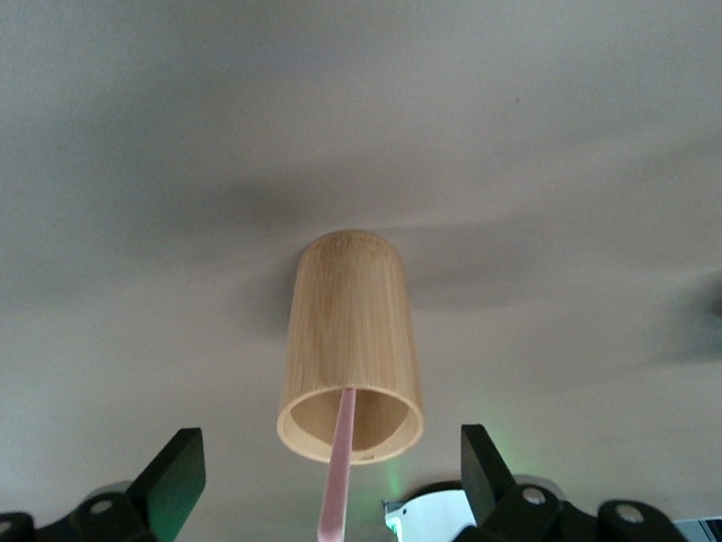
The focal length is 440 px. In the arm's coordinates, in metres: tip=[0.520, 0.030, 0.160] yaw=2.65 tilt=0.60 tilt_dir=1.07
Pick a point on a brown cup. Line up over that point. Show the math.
Brown cup: at (349, 329)
Spot straight below the gripper: (334, 431)
Gap right in the image ≈ 0.003 m
Gap up in the image ≈ -0.025 m, ignoring height (the point only appears above the landing spot because of the viewpoint)
Image right, in the arm's axes = (cos(yaw), sin(yaw)) = (cos(2.65), sin(2.65)) = (-0.882, 0.472)
Image up, in the arm's axes = (-sin(yaw), cos(yaw)) = (-0.472, -0.882)
Move = gap right · image right + gap up · image up = 0.003 · (-0.882, 0.472) + (-0.025) · (-0.472, -0.882) = (0.009, 0.023) m
New position = tip + move = (0.520, 0.030) + (0.009, 0.023) = (0.529, 0.053) m
Distance to move = √(0.009² + 0.023²) = 0.025 m
Already lined up (within 0.02 m)? 0.025 ≥ 0.02, so no
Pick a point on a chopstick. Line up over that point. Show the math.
Chopstick: at (344, 429)
Spot straight below the gripper: (334, 431)
Gap right in the image ≈ 0.002 m
Gap up in the image ≈ -0.015 m
Image right, in the arm's axes = (cos(yaw), sin(yaw)) = (cos(2.65), sin(2.65)) = (-0.882, 0.472)
Image up, in the arm's axes = (-sin(yaw), cos(yaw)) = (-0.472, -0.882)
Move = gap right · image right + gap up · image up = 0.002 · (-0.882, 0.472) + (-0.015) · (-0.472, -0.882) = (0.005, 0.014) m
New position = tip + move = (0.520, 0.030) + (0.005, 0.014) = (0.525, 0.044) m
Distance to move = √(0.005² + 0.014²) = 0.015 m
Already lined up (within 0.02 m)? 0.015 < 0.02, so yes
